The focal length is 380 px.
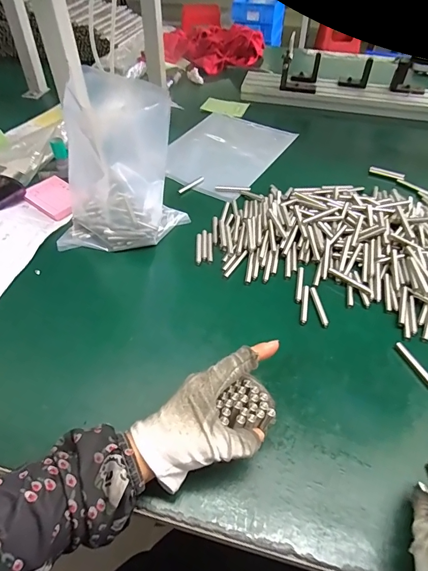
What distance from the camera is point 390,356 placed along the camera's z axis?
0.418m

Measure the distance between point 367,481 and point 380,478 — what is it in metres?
0.013

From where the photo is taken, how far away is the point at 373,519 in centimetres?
31.2

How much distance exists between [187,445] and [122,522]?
7.7 cm

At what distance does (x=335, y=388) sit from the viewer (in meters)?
0.391

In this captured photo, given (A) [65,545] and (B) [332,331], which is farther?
(B) [332,331]

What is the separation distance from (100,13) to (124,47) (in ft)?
0.392

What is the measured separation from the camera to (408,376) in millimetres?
403

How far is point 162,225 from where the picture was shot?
0.557 meters

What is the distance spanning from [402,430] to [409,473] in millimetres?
39

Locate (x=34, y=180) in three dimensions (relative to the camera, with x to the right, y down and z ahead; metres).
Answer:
(-0.305, -0.177, 0.643)

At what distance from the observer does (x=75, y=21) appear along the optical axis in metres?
1.023

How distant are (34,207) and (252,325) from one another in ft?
1.367

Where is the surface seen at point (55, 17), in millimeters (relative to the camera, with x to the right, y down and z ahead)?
(-197, -332, 469)

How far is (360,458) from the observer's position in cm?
34.6

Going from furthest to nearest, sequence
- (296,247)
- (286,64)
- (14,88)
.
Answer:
1. (14,88)
2. (286,64)
3. (296,247)

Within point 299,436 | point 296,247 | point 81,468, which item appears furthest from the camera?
point 296,247

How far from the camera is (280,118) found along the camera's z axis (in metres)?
0.880

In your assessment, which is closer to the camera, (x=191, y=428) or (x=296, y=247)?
(x=191, y=428)

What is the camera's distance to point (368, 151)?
88.2 cm

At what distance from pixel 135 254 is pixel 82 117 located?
0.610ft

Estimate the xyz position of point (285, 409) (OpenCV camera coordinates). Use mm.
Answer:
(71, 123, 374)

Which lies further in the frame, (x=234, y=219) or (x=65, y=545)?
(x=234, y=219)
